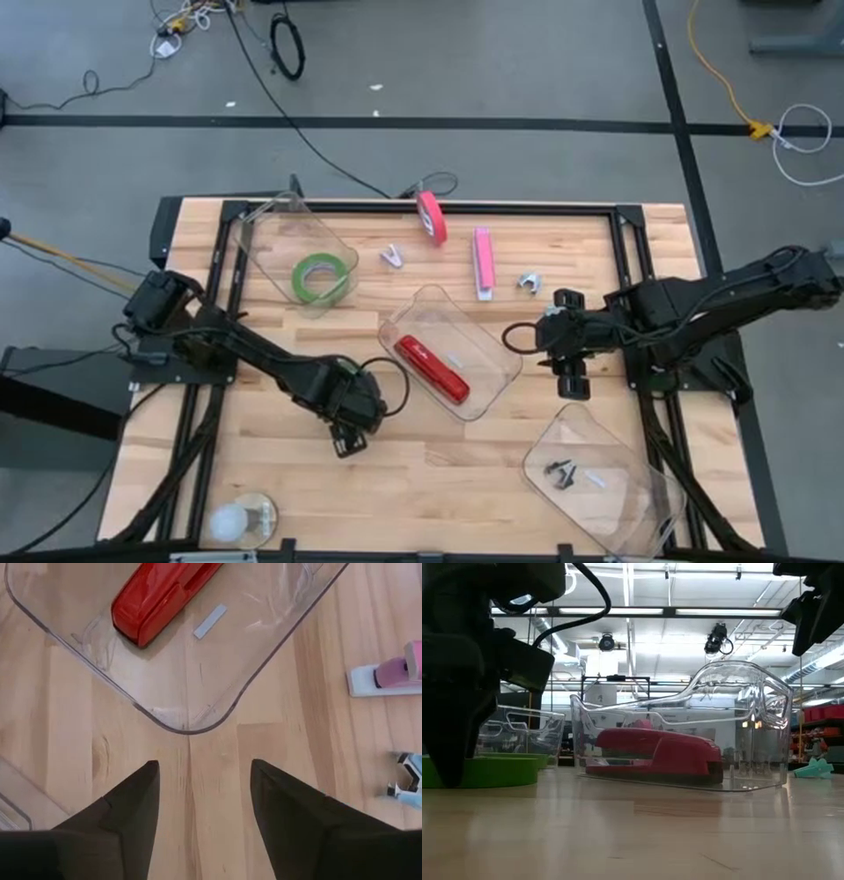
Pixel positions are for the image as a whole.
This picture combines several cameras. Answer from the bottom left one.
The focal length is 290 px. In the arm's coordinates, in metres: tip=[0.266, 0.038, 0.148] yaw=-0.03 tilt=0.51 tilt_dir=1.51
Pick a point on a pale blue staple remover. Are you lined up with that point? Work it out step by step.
Pale blue staple remover: pixel (413, 777)
Going straight down, the gripper lands at: (188, 768)
Offset right in the image ≈ 0.210 m
Offset up in the image ≈ -0.009 m
Image right, in the arm's axes = (cos(yaw), sin(yaw)) = (cos(-0.03), sin(-0.03)) = (1.000, -0.030)
Image up, in the arm's axes = (-sin(yaw), cos(yaw)) = (0.030, 1.000)
Move = offset right × image right + offset up × image up = 0.210 × (1.000, -0.030) + (-0.009) × (0.030, 1.000) = (0.210, -0.015) m
Goal = tip + move = (0.266, 0.038) + (0.210, -0.015) = (0.476, 0.023) m
Length of the move = √(0.210² + (-0.015)²) = 0.211 m
Lined up (within 0.02 m)? 0.211 ≥ 0.02, so no
